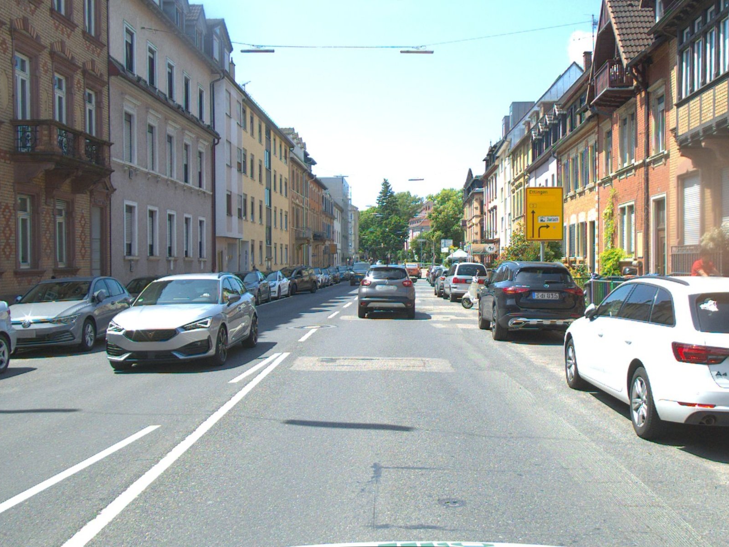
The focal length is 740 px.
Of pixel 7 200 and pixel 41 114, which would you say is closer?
pixel 7 200

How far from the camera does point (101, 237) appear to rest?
26046mm

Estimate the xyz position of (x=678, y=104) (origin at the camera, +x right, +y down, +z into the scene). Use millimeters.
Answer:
(8541, -4390, 19654)

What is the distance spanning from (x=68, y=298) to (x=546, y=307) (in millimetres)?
10669

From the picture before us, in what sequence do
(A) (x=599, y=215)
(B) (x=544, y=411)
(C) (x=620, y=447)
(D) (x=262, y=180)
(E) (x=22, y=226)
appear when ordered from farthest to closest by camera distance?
(D) (x=262, y=180)
(A) (x=599, y=215)
(E) (x=22, y=226)
(B) (x=544, y=411)
(C) (x=620, y=447)

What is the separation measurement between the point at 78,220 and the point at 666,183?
1889 centimetres

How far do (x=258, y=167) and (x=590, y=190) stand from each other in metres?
25.8

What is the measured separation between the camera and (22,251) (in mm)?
20915

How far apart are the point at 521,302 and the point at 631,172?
1415cm

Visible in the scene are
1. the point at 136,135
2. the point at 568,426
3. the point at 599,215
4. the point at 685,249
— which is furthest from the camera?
the point at 599,215

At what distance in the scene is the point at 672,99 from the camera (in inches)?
900

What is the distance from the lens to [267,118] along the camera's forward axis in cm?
5280

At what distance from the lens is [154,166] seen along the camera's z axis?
3112cm

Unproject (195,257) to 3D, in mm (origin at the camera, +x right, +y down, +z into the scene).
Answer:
(-8274, -764, 36564)

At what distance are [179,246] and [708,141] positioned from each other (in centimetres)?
2354

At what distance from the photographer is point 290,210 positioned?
66771 millimetres

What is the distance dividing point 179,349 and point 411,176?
52.2 metres

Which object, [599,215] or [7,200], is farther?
[599,215]

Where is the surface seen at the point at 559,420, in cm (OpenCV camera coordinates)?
(204, 146, 760)

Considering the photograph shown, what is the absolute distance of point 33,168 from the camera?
20.1 meters

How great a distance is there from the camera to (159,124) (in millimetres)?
31522

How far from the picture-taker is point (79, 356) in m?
14.9
